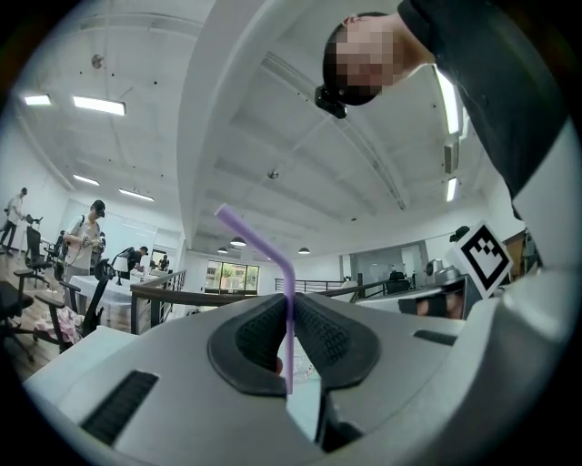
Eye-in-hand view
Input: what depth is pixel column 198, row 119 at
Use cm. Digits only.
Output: 73
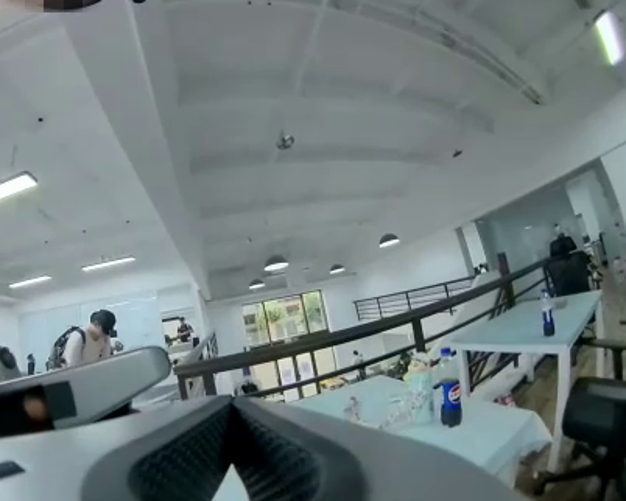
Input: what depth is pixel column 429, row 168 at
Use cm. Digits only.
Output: 582
